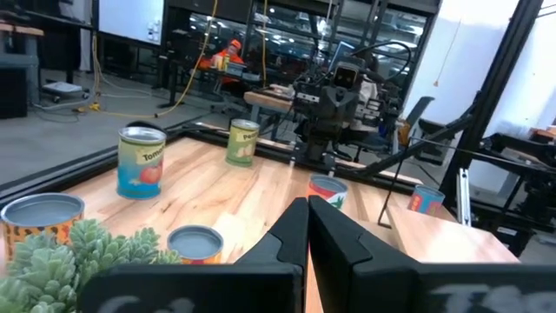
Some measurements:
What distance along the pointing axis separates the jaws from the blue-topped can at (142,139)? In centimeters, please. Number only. 31.8
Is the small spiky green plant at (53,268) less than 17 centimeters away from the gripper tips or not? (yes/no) Yes.
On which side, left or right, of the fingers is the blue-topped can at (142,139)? left
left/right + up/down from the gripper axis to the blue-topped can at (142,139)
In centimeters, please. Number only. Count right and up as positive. -22.4, -6.2
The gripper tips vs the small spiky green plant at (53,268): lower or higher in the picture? Higher.
